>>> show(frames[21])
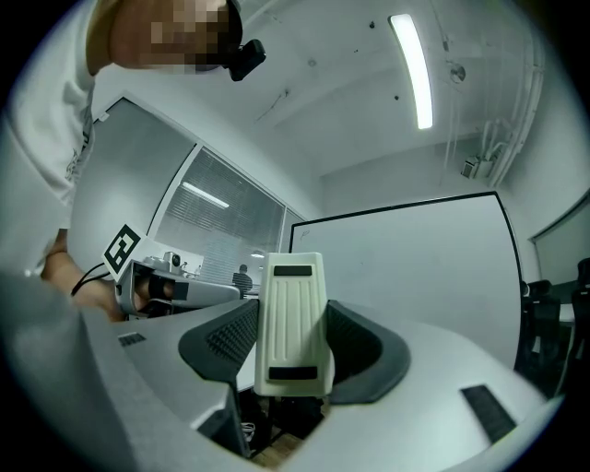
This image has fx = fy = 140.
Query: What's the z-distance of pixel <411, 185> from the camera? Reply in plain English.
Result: Pixel <411, 185> lies at roughly 198.1cm from the camera.
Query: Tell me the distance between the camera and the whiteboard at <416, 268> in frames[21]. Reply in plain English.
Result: The whiteboard at <416, 268> in frames[21] lies at roughly 46.8cm from the camera.
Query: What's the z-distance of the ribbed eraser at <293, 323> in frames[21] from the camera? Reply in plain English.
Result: The ribbed eraser at <293, 323> in frames[21] has a depth from the camera of 9.0cm.
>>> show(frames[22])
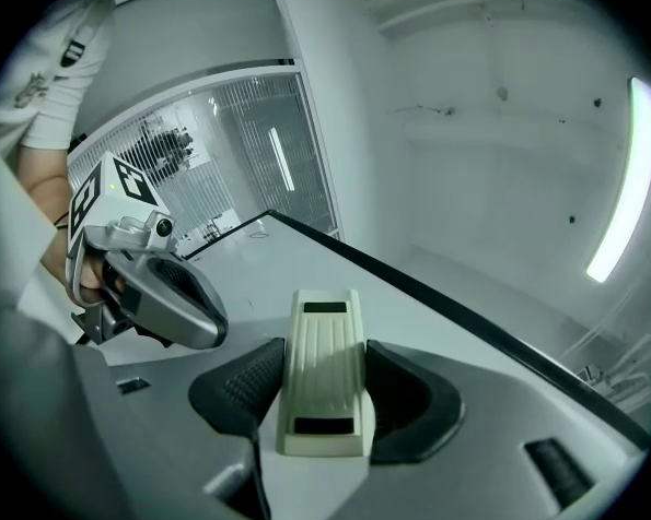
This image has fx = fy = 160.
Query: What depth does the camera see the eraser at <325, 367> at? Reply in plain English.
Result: The distance from the camera to the eraser at <325, 367> is 8.7cm.
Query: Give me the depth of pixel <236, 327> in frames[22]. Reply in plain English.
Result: Looking through the camera, pixel <236, 327> in frames[22] is about 16.4cm away.
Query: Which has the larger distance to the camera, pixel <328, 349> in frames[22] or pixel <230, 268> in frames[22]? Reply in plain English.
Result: Comparing pixel <230, 268> in frames[22] and pixel <328, 349> in frames[22], the more distant object is pixel <230, 268> in frames[22].
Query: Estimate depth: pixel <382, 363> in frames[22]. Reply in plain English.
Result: The range from the camera to pixel <382, 363> in frames[22] is 7.1cm.
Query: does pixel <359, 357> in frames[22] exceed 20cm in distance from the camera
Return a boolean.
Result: False
